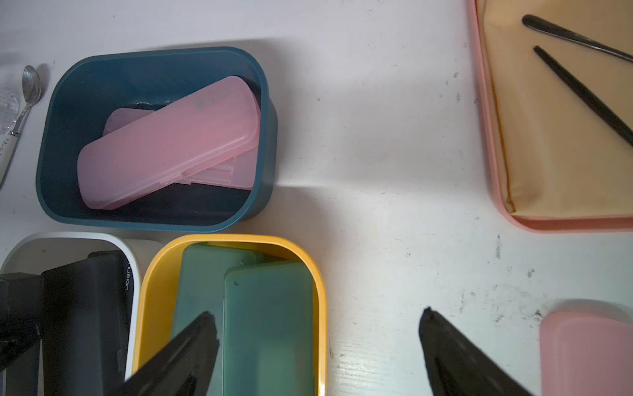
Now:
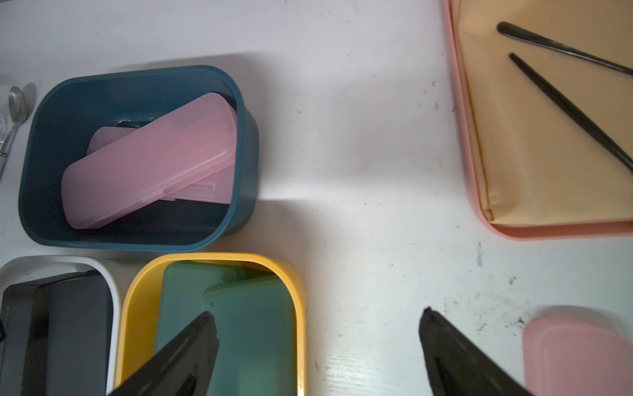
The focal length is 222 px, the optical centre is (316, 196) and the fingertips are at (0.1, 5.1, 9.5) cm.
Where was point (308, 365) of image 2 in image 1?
[327, 350]
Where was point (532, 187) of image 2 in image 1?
[554, 180]
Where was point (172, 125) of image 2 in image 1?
[190, 108]
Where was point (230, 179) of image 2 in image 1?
[252, 164]
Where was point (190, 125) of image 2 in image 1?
[210, 108]
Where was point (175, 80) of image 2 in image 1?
[195, 62]
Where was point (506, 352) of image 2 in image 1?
[522, 344]
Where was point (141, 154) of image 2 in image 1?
[158, 136]
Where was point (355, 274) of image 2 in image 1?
[372, 262]
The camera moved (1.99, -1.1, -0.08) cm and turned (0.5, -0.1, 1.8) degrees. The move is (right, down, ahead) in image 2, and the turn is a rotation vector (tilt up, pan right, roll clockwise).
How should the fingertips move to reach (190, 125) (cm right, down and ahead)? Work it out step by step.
Match in image 1: (210, 108)
Lens distortion: small
Corrected for the turn = (210, 108) rotated by (-0.5, 0.1, -1.8) degrees = (208, 114)
Shift in x = 208 - 190 = 18 px
Pixels from centre = 208 - 316 = -108 px
Depth = (focal length * move right - pixels from centre * move ahead) / shift = (222 * 1.99 - (-108) * (-0.08)) / 18 = (441.78 - 8.64) / 18 = 433.14 / 18 = 24.1 cm
Right of the camera: about -13.7 cm
Down from the camera: about -7.2 cm
Offset = (right, down, depth) - fingertips = (-13.7, -7.2, 24.1) - (0.1, 5.1, 9.5) = (-13.8, -12.3, 14.6) cm
Is that point where the fingertips would close? no
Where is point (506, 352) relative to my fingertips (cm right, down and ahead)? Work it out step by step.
Match in image 1: (522, 344)
Lens distortion: small
Corrected for the turn = (522, 344) rotated by (-0.5, 0.1, -1.8) degrees = (529, 340)
Shift in x = 529 - 506 = 23 px
Pixels from centre = 529 - 316 = 213 px
Depth = (focal length * move right - pixels from centre * move ahead) / shift = (222 * 1.99 - 213 * (-0.08)) / 23 = (441.78 - (-17.04)) / 23 = 458.82 / 23 = 19.9 cm
Right of the camera: about 17.0 cm
Down from the camera: about 13.1 cm
Offset = (right, down, depth) - fingertips = (17.0, 13.1, 19.9) - (0.1, 5.1, 9.5) = (16.9, 8.0, 10.4) cm
Is that point where the fingertips would close? no
